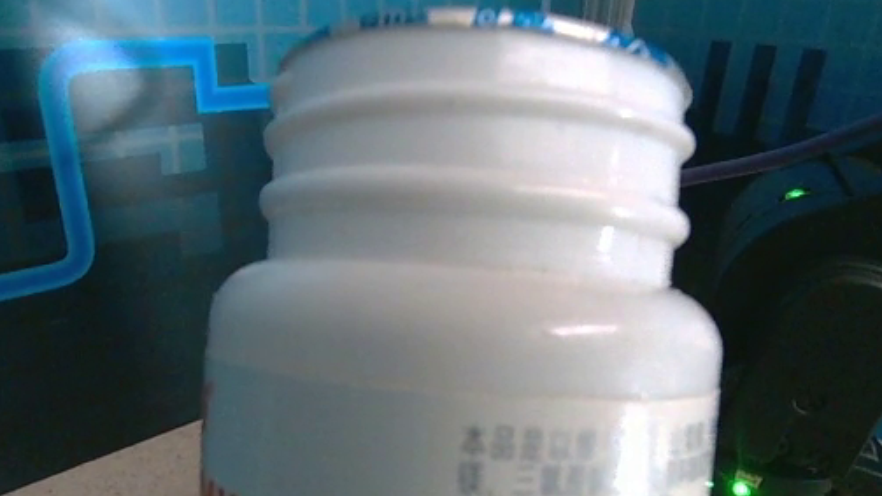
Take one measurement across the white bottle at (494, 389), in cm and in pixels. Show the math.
Actual size ≈ 4.2 cm
Edge pixels: (205, 375), (717, 400)
Size in the image = √((717 - 205)² + (400 - 375)²) = 513 px
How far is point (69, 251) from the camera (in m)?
0.456
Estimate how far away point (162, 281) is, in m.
0.509
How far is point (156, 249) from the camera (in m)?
0.498
